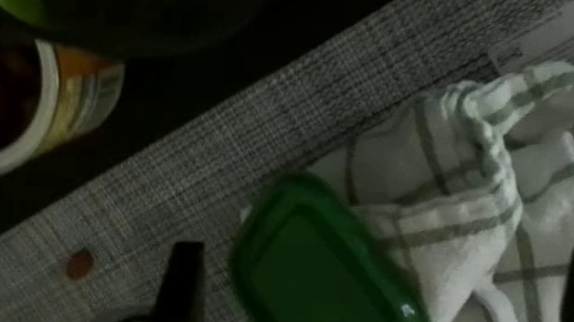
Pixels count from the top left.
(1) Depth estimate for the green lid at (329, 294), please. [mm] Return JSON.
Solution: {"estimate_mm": 248}
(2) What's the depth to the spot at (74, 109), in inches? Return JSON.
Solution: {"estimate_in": 10.2}
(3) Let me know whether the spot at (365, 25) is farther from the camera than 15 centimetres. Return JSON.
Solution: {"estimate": true}
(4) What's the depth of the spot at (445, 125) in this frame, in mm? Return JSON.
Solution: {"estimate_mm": 237}
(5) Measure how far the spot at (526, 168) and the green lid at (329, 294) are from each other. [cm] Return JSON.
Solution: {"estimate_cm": 8.3}
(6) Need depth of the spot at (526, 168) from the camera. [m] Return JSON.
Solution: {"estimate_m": 0.242}
